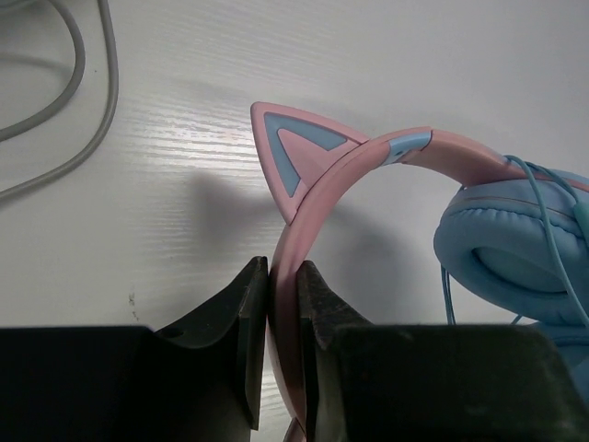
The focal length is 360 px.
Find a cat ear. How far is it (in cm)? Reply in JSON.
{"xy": [299, 143], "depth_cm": 14.6}
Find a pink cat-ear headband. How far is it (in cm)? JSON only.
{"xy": [314, 157], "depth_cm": 14.6}
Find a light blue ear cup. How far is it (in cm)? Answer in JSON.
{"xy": [490, 239], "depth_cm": 15.6}
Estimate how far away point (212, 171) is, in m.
0.201
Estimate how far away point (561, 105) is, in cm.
36.9
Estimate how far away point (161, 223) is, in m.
0.188
